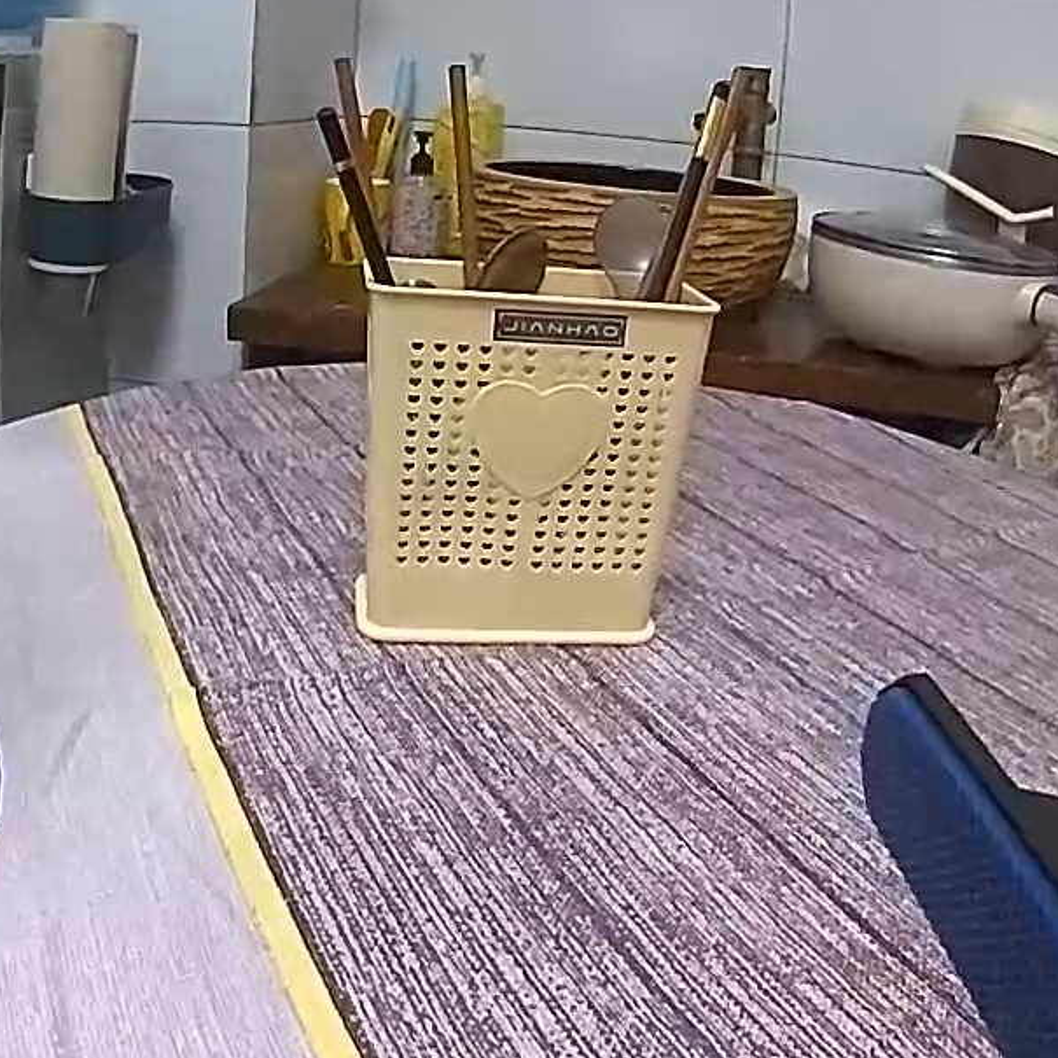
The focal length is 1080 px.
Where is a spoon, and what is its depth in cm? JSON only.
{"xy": [632, 226], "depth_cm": 47.3}
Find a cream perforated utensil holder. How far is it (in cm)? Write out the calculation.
Position in the image: (525, 422)
Edges: (367, 449), (682, 460)
Size in pixels = √((682 − 367)² + (460 − 449)²) = 315 px
Physical size ≈ 13.1 cm
Distance from the camera = focal length × physical size / size in pixels = 1080 × 13.1 / 315 = 44.9 cm
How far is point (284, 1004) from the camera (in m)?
0.252
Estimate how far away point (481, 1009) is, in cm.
25.7
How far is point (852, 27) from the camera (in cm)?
132.0
